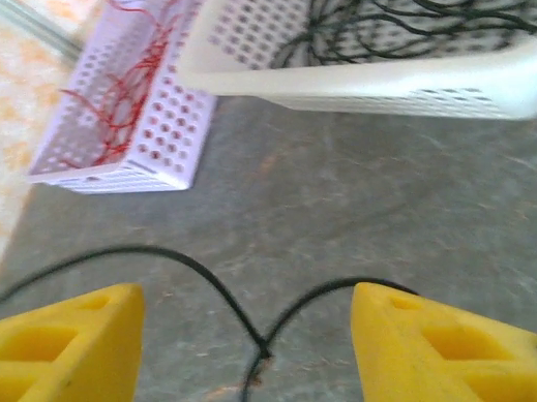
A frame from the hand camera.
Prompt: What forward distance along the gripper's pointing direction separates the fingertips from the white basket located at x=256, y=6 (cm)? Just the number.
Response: 29.8

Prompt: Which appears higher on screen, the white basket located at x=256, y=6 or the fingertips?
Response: The white basket located at x=256, y=6.

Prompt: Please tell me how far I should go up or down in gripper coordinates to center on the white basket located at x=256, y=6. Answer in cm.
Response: 3.2 up

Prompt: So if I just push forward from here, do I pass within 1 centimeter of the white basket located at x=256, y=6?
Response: No.

